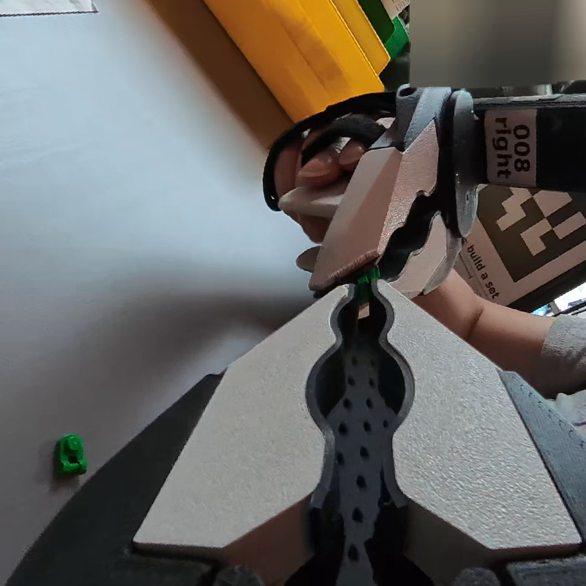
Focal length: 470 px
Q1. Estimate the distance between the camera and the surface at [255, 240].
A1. 0.350m.

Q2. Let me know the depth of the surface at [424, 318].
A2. 0.109m.

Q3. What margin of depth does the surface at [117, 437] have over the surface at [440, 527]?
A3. 0.131m.

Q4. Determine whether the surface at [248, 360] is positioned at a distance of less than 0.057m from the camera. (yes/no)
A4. No.

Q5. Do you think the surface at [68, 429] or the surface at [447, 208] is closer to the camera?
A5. The surface at [68, 429].

